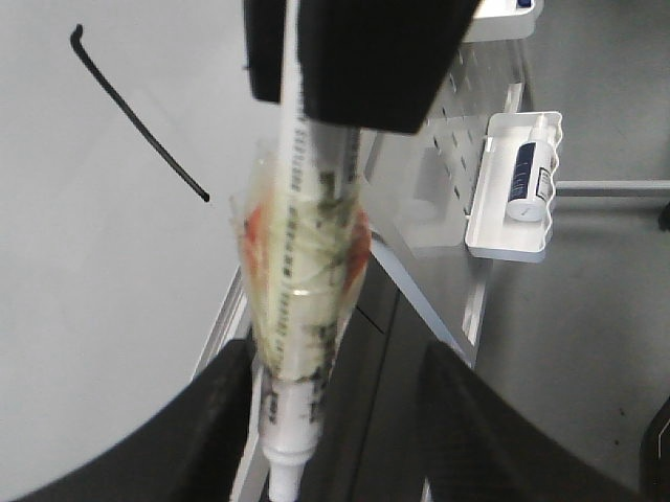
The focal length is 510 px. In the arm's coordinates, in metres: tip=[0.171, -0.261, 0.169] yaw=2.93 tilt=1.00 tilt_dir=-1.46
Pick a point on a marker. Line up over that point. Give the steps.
Marker: pixel (303, 314)
Spot straight below the gripper: (333, 376)
Error right in the picture: about 0.003 m
Error up in the picture: about 0.006 m
Picture right, in the arm's axes = (cos(yaw), sin(yaw)) = (cos(2.93), sin(2.93)) = (-0.978, 0.210)
Picture up, in the arm's axes = (-sin(yaw), cos(yaw)) = (-0.210, -0.978)
Move = error right * picture right + error up * picture up = 0.003 * (-0.978, 0.210) + 0.006 * (-0.210, -0.978) = (-0.004, -0.005) m
Target = tip + move = (0.171, -0.261) + (-0.004, -0.005) = (0.167, -0.266) m
Length of the move = sqrt((-0.004)^2 + (-0.005)^2) = 0.006 m
Lined up already (within 0.02 m)? 0.006 < 0.02, so yes
